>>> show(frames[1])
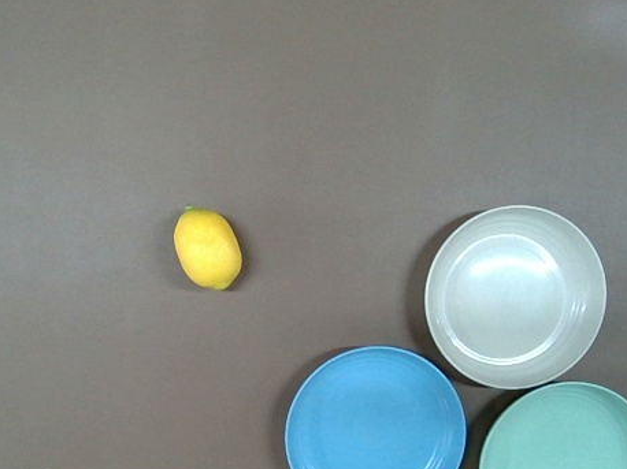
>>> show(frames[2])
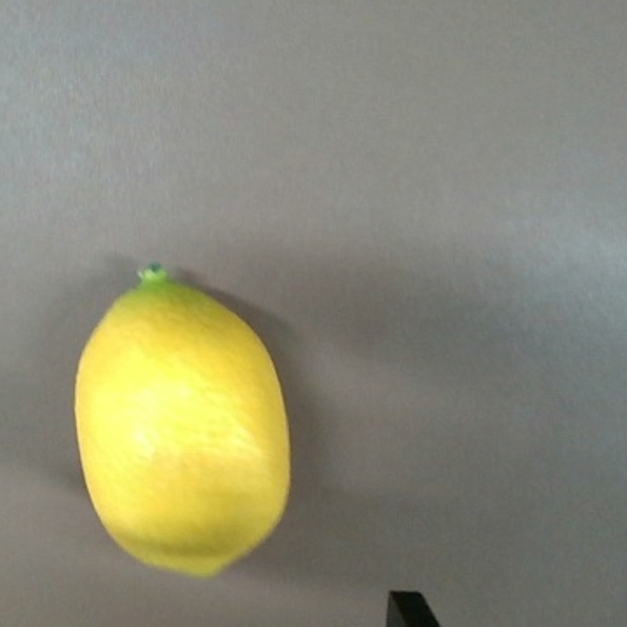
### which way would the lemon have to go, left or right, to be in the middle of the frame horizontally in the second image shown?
Right.

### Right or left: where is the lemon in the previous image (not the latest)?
Left.

